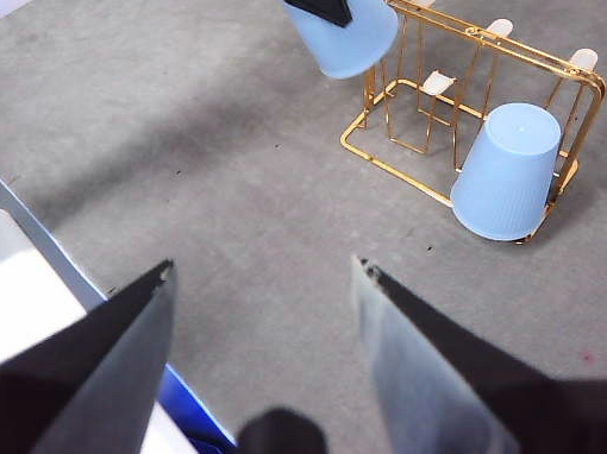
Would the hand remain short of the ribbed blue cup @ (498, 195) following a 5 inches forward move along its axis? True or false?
True
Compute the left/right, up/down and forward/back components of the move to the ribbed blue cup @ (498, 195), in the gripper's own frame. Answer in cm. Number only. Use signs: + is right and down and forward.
(+18.8, +11.2, +30.9)
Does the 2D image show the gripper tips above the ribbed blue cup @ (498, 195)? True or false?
False
